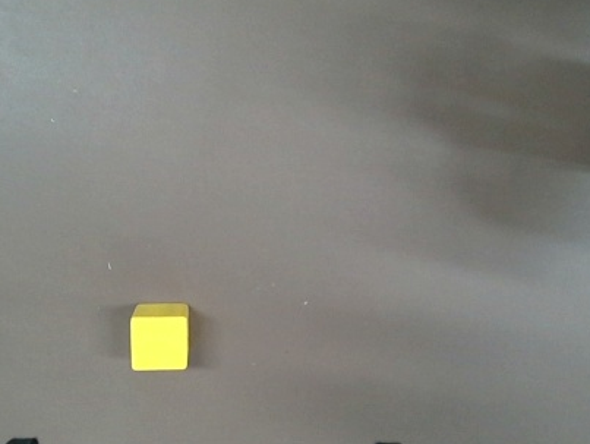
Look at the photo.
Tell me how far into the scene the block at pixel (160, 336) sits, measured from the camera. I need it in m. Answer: 0.490 m.
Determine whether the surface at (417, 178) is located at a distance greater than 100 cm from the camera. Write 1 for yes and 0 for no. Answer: 0
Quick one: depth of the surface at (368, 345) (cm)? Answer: 56.5 cm.
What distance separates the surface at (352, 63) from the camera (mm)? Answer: 532 mm.
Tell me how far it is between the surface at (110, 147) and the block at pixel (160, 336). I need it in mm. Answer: 179 mm.
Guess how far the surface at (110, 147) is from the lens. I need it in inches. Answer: 20.3 in.
